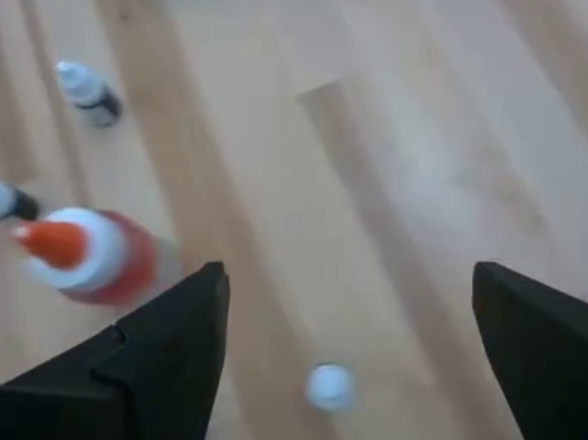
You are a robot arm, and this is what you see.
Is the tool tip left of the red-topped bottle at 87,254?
no
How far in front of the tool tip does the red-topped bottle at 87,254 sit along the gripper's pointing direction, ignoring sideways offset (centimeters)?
4.1 centimeters
